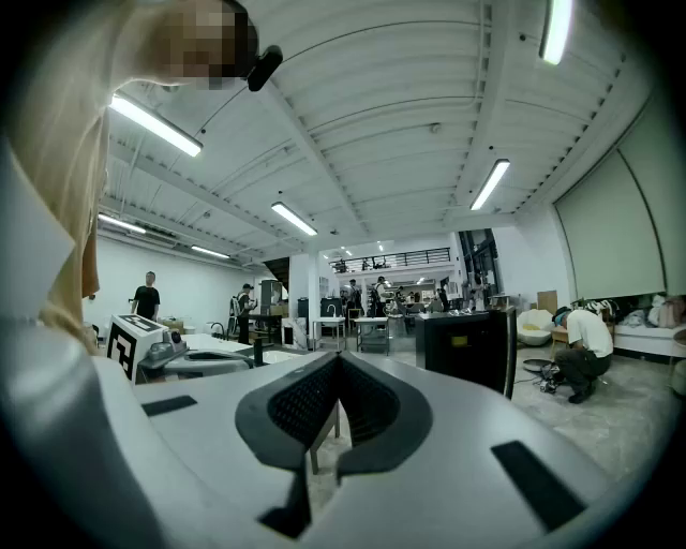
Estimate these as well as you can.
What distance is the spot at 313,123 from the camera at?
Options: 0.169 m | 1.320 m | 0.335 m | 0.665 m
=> 1.320 m
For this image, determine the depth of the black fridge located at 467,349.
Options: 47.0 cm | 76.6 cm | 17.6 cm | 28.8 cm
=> 76.6 cm
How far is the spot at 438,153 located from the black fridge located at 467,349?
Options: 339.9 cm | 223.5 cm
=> 223.5 cm
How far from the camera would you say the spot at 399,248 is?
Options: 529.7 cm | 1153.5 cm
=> 529.7 cm
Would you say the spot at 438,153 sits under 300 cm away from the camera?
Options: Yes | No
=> Yes
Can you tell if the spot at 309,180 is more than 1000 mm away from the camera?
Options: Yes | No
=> Yes
